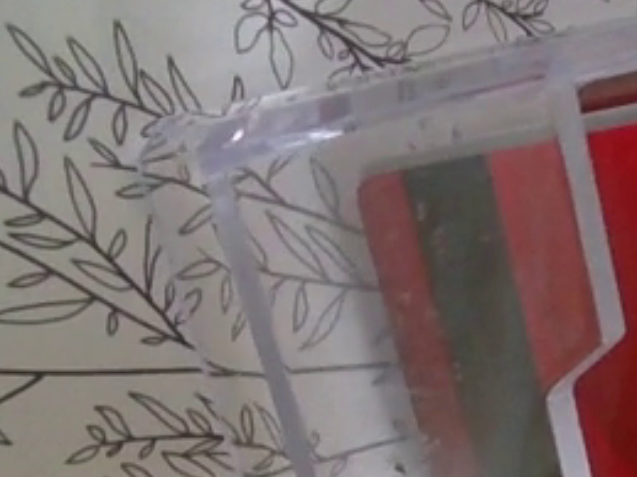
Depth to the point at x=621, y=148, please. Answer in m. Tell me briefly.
Roughly 0.089 metres.
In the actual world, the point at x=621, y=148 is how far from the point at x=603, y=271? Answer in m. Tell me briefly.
Close to 0.012 metres.
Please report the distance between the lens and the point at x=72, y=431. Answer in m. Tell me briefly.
Maybe 0.101 metres.
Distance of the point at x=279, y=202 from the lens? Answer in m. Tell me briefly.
Depth: 0.111 metres.
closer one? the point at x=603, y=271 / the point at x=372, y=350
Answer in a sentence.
It's the point at x=603, y=271.
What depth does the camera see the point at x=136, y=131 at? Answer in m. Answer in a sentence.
That's 0.105 metres.
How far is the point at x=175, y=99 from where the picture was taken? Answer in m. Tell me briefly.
0.107 metres, roughly.
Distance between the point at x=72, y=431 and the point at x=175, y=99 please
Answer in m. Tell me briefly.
About 0.036 metres.
